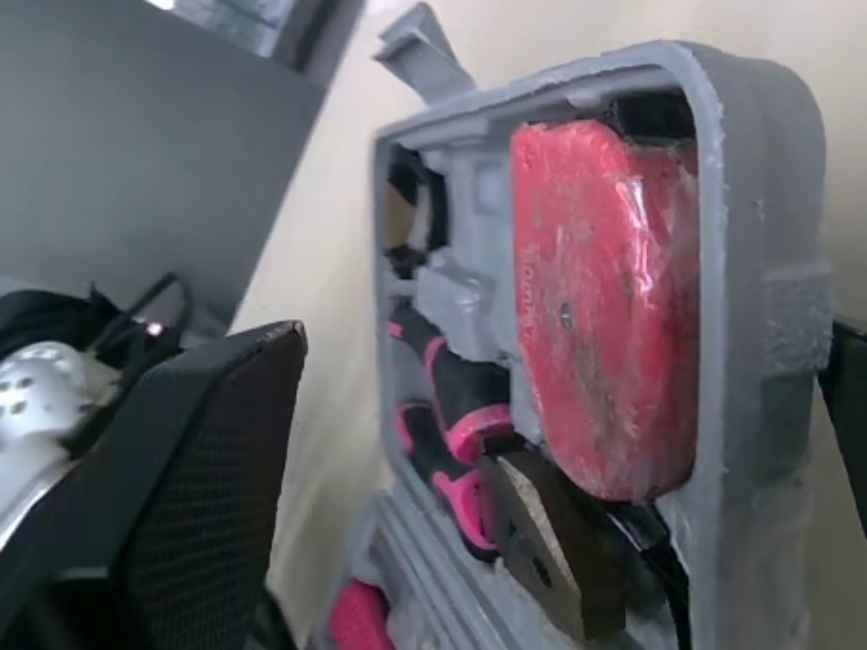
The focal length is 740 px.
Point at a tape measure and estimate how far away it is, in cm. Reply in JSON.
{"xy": [605, 306], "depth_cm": 9.8}
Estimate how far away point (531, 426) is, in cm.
15.9
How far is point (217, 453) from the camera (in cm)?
7.1
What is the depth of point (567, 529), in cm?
13.0
